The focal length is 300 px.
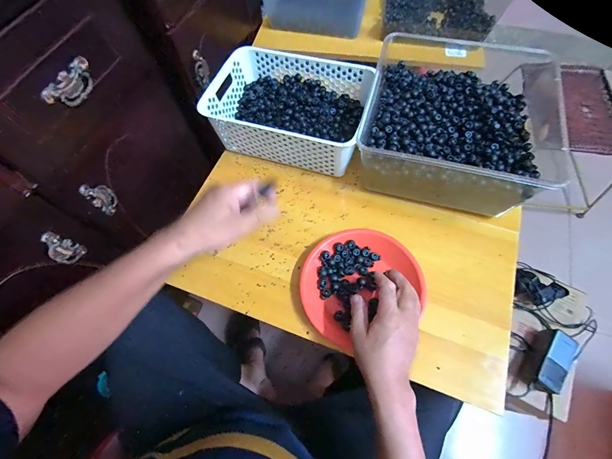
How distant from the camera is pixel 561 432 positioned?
981 millimetres

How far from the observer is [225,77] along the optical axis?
0.596m

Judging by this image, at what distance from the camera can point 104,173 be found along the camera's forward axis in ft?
1.885

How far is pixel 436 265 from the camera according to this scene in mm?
518

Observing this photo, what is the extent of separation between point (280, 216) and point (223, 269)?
0.143 meters

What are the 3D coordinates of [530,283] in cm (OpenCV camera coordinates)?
(53.3, 12.9, 70.4)

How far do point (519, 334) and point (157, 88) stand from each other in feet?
3.187

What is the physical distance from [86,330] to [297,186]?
1.328 ft

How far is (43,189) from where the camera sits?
1.557 feet

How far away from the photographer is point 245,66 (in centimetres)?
64.1

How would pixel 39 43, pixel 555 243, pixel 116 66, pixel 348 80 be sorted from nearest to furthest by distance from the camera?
pixel 39 43 < pixel 116 66 < pixel 348 80 < pixel 555 243

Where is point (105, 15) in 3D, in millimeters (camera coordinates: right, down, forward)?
(-319, -339, 470)

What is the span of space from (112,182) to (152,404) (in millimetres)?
425

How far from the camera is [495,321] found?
0.460m

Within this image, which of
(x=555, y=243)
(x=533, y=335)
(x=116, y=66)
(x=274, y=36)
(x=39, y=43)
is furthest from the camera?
(x=555, y=243)

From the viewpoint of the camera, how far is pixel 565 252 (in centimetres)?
110.7

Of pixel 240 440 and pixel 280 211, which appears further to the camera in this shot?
pixel 280 211

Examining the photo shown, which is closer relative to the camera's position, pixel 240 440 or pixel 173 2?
pixel 240 440

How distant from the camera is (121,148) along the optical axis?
0.583 meters

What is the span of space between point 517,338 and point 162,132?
936 mm

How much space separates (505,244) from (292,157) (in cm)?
41.7

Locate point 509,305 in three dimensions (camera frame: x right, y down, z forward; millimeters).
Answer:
(322, 121, 468)

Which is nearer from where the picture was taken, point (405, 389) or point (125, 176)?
point (405, 389)
